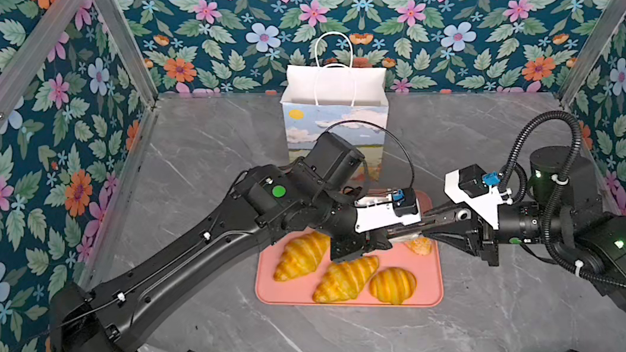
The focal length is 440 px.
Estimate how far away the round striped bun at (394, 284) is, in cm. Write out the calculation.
Real size ≈ 8.9 cm
Endpoints: (373, 274), (414, 295)
Size in the image = √((414 − 373)² + (295 − 274)²) = 46 px
Depth = focal length × real size ÷ size in the image = 440 × 8.9 ÷ 46 = 85.1 cm
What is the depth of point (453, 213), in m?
0.616
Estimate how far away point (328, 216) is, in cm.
58.5
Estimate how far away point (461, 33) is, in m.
1.117
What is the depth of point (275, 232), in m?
0.514
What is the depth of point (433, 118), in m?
1.185
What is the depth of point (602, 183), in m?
1.105
